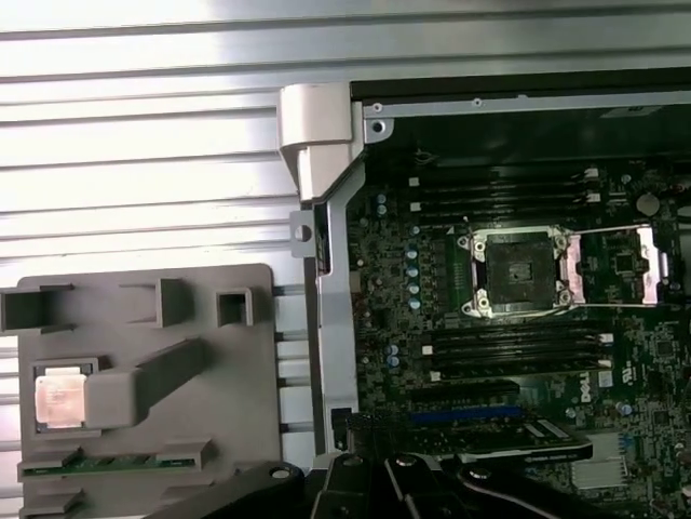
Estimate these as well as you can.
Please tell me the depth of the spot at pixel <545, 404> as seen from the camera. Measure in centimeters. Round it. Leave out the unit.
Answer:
36
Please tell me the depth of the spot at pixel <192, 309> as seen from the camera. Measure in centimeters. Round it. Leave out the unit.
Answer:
37
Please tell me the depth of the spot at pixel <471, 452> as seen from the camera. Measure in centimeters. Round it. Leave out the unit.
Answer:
29
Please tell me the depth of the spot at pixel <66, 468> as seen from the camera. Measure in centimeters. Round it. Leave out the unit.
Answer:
34
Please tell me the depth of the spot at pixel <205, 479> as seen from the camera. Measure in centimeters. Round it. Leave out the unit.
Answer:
36
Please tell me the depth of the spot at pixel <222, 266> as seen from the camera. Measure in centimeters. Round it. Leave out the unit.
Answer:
37
